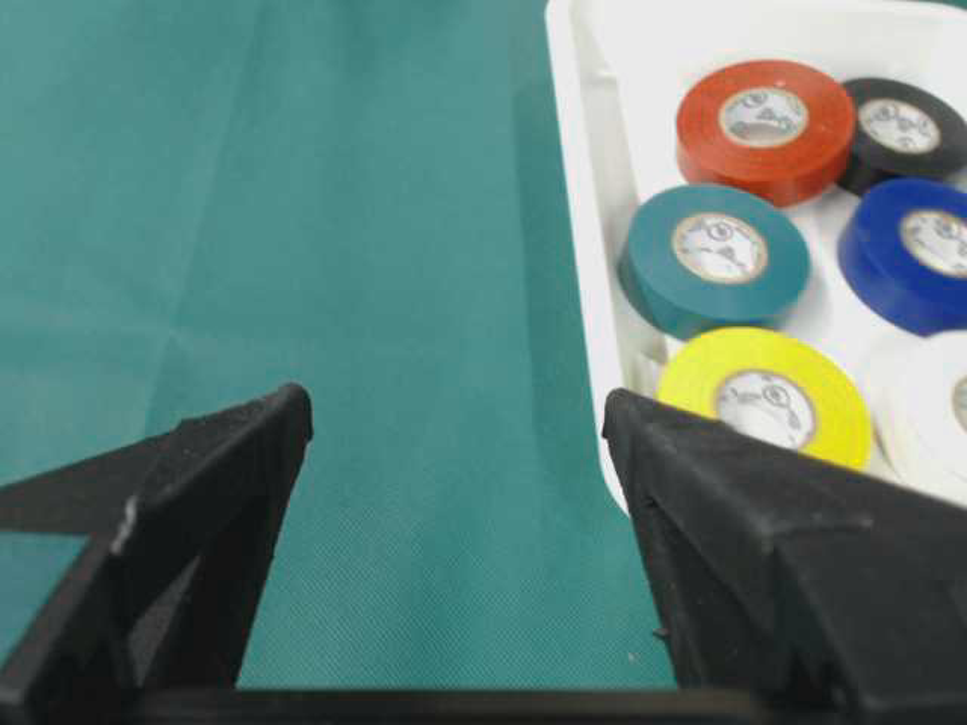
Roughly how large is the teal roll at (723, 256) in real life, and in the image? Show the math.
True size ~ 7.4 cm
Edges: (618, 271), (805, 246)
Apparent size = sqrt((805 - 618)**2 + (271 - 246)**2) = 189 px
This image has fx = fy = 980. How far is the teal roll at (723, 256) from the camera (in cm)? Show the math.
Depth = focal length * true size / apparent size = 980 * 7.4 / 189 = 38.4 cm
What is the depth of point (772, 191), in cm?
40.3
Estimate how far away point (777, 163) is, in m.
0.402
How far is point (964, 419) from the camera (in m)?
0.346
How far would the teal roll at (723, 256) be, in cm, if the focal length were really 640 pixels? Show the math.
Depth = focal length * true size / apparent size = 640 * 7.4 / 189 = 25.1 cm
